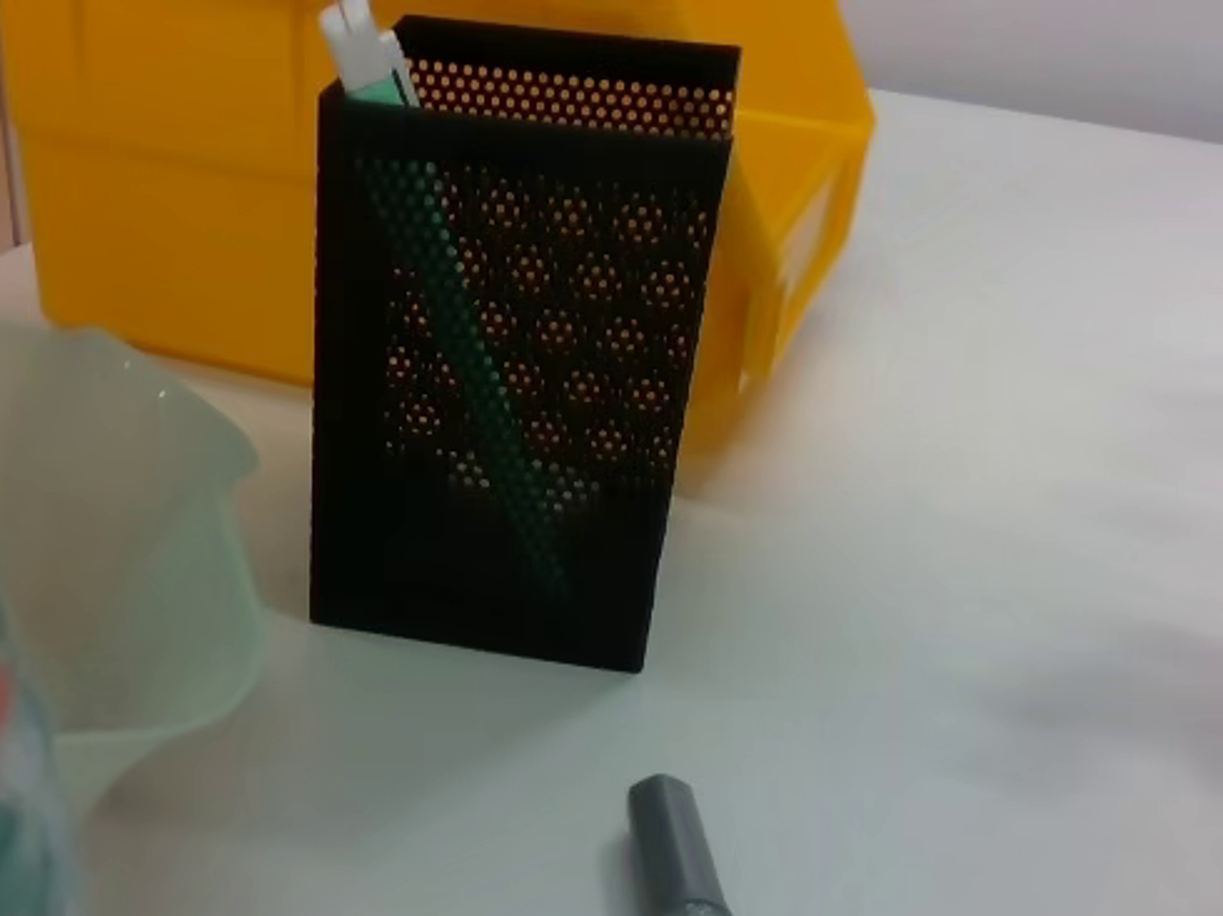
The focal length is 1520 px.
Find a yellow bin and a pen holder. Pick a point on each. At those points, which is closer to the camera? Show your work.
Yellow bin: at (165, 113), depth ~ 39.0 cm
Pen holder: at (520, 223), depth ~ 27.0 cm
Depths: 27.0 < 39.0
Closer to the camera: pen holder
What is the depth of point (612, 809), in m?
0.278
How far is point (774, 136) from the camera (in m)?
0.445
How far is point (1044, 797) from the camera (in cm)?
28.7
